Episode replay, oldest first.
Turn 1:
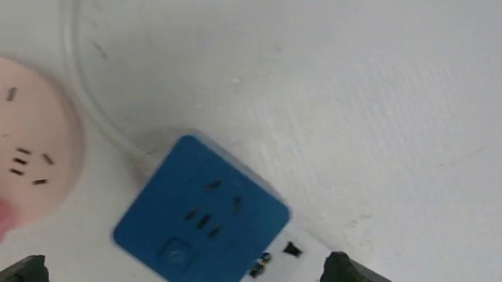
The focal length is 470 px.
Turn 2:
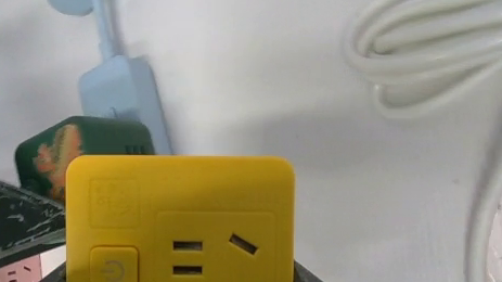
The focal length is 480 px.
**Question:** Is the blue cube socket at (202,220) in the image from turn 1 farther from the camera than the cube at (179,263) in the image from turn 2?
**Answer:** Yes.

